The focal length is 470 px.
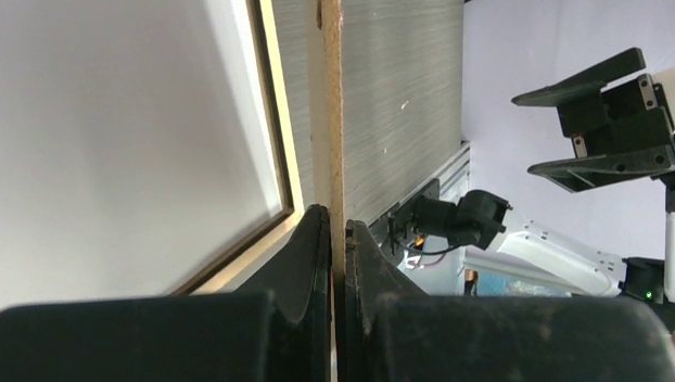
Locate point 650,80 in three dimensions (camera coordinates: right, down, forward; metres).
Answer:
(0.306, -0.107, 0.439)

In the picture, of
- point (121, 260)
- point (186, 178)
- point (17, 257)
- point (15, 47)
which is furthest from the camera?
point (186, 178)

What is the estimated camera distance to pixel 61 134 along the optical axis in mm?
299

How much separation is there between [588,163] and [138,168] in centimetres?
39.7

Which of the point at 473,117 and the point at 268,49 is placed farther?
the point at 473,117

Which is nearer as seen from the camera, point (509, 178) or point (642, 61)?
point (642, 61)

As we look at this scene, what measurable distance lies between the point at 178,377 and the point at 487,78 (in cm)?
101.9

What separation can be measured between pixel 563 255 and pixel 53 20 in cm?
69.1

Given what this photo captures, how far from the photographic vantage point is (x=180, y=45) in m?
0.358

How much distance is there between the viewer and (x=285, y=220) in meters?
0.483

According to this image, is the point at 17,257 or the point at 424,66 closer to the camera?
the point at 17,257

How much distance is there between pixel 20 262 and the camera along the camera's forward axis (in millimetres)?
291

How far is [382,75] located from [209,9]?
325mm

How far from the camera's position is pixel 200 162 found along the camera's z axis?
1.277ft

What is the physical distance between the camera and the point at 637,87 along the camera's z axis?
44.6 cm

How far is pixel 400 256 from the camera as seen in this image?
790 millimetres

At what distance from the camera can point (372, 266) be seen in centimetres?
9.9

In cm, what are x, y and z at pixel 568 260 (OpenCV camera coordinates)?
(34.7, 10.5, 69.6)

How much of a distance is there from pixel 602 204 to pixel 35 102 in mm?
1017

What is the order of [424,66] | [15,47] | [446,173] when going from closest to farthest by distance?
[15,47], [424,66], [446,173]

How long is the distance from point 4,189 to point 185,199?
0.126 metres

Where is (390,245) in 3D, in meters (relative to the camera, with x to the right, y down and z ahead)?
(0.085, 0.087, 0.753)

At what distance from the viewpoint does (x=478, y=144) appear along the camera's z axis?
3.414 ft
